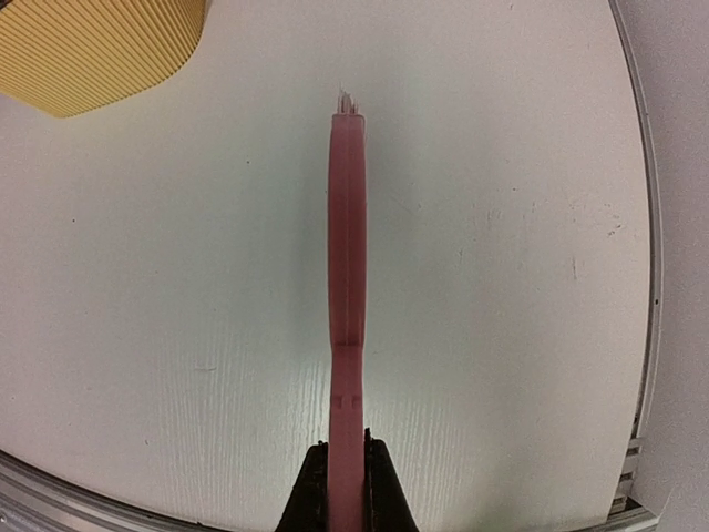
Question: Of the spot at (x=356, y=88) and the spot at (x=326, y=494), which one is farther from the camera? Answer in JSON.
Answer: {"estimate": "spot at (x=356, y=88)"}

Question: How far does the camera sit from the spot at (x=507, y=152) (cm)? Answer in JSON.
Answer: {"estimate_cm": 28.3}

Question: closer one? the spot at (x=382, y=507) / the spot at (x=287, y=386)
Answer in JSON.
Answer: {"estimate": "spot at (x=382, y=507)"}

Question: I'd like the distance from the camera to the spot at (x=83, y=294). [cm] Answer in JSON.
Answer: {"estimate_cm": 27.9}

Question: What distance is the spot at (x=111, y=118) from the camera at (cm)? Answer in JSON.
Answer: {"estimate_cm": 29.0}

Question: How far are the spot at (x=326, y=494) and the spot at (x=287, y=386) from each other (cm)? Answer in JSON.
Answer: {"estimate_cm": 21.0}

